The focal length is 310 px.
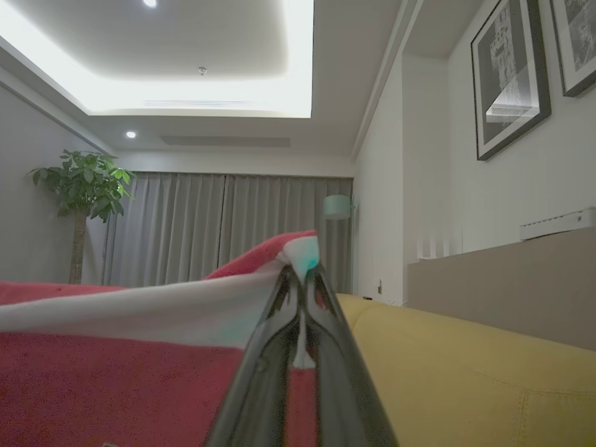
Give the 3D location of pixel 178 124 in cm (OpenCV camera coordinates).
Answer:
(-128.1, -105.7, 337.9)

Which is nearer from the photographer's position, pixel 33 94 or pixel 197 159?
pixel 33 94

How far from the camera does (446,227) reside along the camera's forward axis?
1.668m

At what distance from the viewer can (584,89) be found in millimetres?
884

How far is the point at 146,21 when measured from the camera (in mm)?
2256

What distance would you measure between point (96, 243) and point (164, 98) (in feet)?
6.061

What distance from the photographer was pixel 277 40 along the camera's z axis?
236.3 centimetres

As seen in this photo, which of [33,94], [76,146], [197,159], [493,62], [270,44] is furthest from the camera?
[197,159]

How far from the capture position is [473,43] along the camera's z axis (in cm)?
152.2

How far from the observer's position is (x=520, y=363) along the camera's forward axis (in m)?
0.387

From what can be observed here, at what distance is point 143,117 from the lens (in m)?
3.209

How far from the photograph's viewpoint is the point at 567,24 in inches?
36.60

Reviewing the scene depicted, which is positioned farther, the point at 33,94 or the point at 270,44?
the point at 33,94

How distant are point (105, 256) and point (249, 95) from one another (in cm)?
253.1

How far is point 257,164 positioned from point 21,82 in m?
2.275

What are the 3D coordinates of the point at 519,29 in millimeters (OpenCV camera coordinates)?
(824, -724, 1157)

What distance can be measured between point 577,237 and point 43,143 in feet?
12.441
